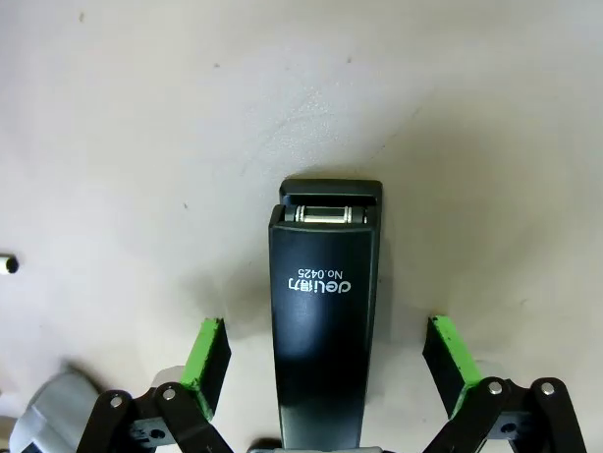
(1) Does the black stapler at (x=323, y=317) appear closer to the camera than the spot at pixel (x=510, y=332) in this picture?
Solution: yes
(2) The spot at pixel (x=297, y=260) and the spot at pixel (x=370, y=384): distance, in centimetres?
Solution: Somewhere around 9.8 centimetres.
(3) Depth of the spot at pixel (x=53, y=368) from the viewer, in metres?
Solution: The camera is 0.217 metres from the spot at pixel (x=53, y=368).
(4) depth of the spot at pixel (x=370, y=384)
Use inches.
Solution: It's roughly 6.1 inches from the lens.
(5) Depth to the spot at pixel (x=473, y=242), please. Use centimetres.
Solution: That's 11.6 centimetres.
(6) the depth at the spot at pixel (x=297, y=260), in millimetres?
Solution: Depth: 92 millimetres.
